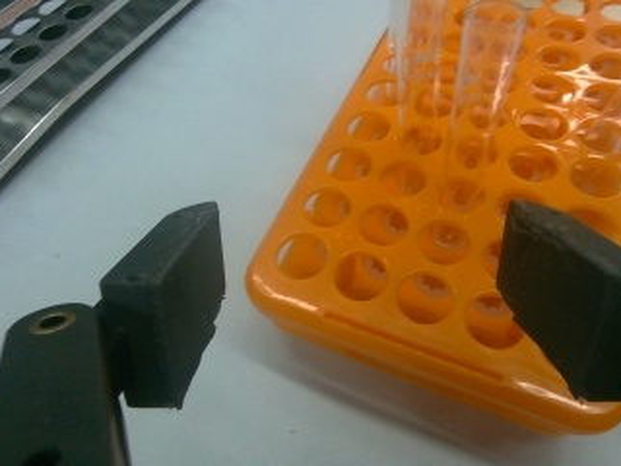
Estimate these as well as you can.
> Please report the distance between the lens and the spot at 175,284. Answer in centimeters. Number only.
7.7
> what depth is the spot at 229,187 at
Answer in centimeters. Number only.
23.8
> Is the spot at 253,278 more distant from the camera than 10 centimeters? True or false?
True.
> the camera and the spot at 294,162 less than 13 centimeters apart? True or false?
False.
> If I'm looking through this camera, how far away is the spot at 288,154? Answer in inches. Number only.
9.6
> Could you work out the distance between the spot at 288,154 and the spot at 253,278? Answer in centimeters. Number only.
11.5
